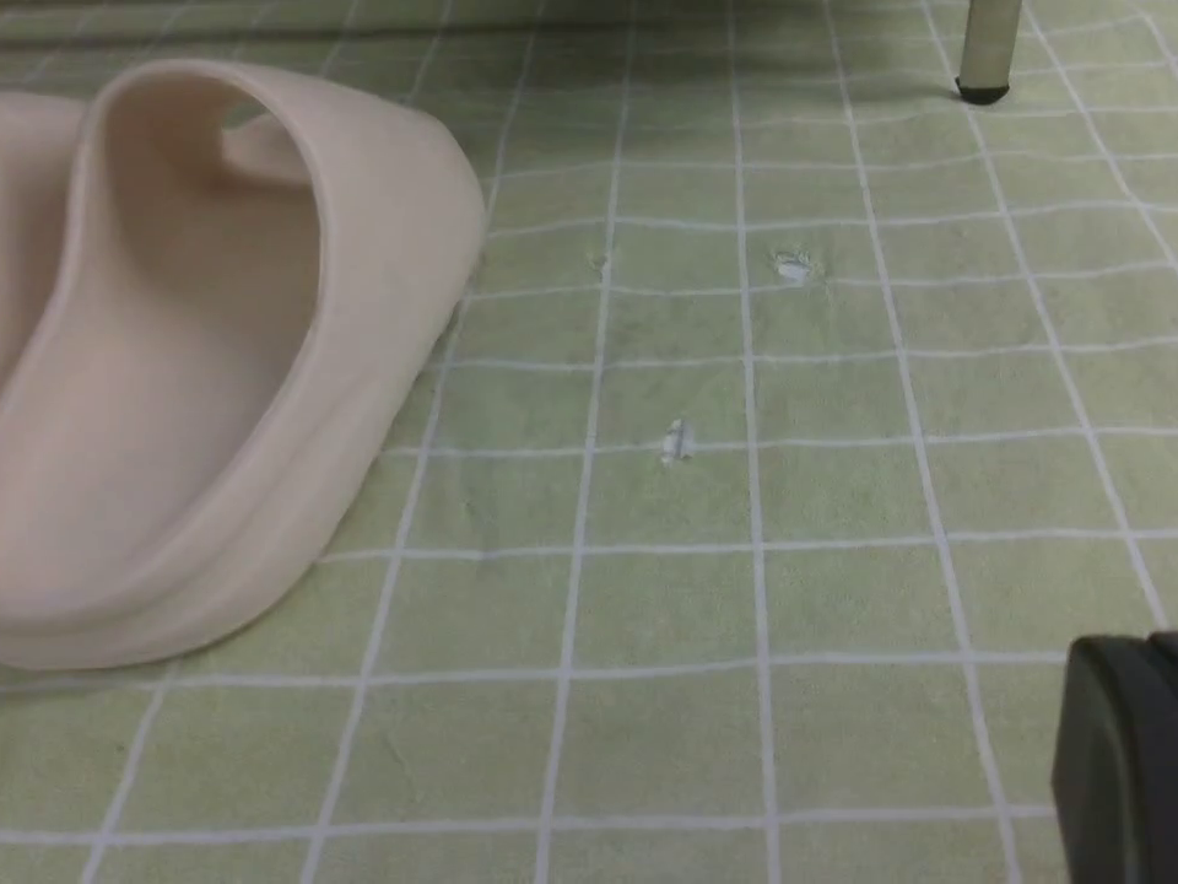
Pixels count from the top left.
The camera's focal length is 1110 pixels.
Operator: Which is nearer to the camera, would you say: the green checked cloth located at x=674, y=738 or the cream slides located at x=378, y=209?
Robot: the green checked cloth
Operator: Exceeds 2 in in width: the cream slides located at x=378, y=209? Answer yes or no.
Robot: yes
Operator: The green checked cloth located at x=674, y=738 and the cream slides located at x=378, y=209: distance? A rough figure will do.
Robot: approx. 7 in
